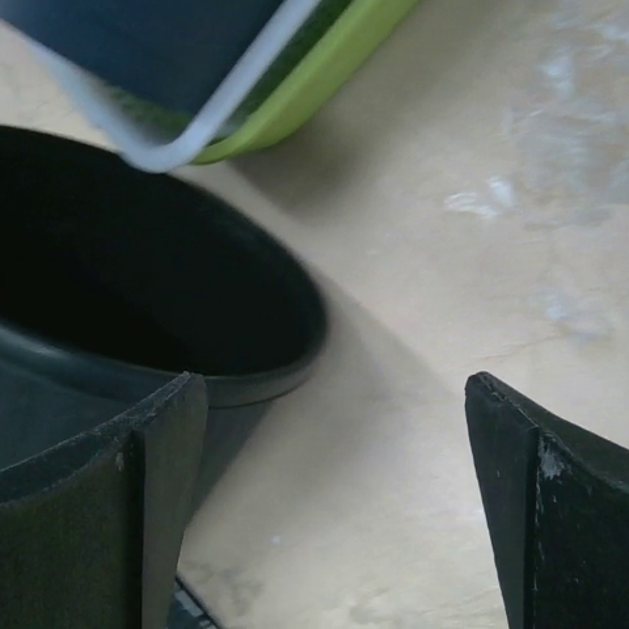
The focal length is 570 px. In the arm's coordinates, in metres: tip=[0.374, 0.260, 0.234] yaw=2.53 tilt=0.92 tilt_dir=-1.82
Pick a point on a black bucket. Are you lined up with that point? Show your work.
Black bucket: pixel (74, 281)
Where the gripper would land if lowered straight down: (489, 329)
Error right in the picture: about -0.274 m
Error up in the picture: about 0.032 m
Picture right, in the arm's axes = (cos(yaw), sin(yaw)) = (cos(2.53), sin(2.53)) = (-0.819, 0.574)
Picture up, in the arm's axes = (-sin(yaw), cos(yaw)) = (-0.574, -0.819)
Move = error right * picture right + error up * picture up = -0.274 * (-0.819, 0.574) + 0.032 * (-0.574, -0.819) = (0.206, -0.183) m
Target = tip + move = (0.374, 0.260) + (0.206, -0.183) = (0.580, 0.077) m
Length of the move = sqrt(0.206^2 + (-0.183)^2) = 0.276 m
Lined up (within 0.02 m)? 0.276 >= 0.02, so no
